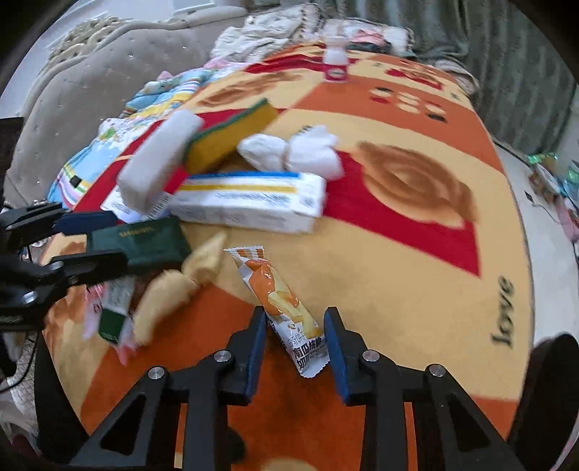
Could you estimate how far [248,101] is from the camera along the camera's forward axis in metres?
0.313

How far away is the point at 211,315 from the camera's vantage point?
0.137 m

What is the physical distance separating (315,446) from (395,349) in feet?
0.241

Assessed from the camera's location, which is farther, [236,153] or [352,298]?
[236,153]

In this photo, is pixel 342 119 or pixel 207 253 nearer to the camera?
pixel 207 253

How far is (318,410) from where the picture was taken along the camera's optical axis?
0.102 meters

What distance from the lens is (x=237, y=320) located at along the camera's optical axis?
134mm

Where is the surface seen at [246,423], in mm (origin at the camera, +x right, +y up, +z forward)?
(-26, -95, 101)

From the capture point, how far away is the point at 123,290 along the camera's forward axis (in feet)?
0.424

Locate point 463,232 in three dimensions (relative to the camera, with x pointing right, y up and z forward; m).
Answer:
(0.145, 0.022, 0.146)

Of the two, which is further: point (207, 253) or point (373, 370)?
point (207, 253)

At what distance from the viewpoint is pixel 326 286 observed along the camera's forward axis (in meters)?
0.139

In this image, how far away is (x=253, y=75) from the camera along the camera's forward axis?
1.337ft

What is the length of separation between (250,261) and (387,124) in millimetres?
250

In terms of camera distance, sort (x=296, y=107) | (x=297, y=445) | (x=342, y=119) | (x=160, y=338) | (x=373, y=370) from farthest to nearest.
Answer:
(x=296, y=107)
(x=342, y=119)
(x=160, y=338)
(x=297, y=445)
(x=373, y=370)

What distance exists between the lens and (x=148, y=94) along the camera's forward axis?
0.757 meters

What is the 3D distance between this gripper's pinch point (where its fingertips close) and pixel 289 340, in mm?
24

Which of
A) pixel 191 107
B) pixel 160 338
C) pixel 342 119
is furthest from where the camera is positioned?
pixel 191 107

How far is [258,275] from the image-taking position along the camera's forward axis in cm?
12.5

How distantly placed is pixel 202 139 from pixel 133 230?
0.295ft

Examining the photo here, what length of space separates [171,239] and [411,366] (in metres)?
0.183

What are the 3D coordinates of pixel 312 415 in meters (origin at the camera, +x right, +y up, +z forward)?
(0.012, -0.087, 0.101)

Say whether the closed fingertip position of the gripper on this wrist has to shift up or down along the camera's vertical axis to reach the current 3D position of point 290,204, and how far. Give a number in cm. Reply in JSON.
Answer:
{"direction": "up", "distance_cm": 7.3}

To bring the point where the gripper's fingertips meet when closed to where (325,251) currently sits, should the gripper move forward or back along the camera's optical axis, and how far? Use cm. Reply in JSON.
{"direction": "forward", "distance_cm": 2.2}

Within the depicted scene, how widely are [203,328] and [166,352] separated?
1.34 inches

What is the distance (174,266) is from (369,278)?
133 millimetres

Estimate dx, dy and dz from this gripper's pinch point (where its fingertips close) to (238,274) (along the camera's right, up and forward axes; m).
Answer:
(-0.037, 0.025, 0.021)
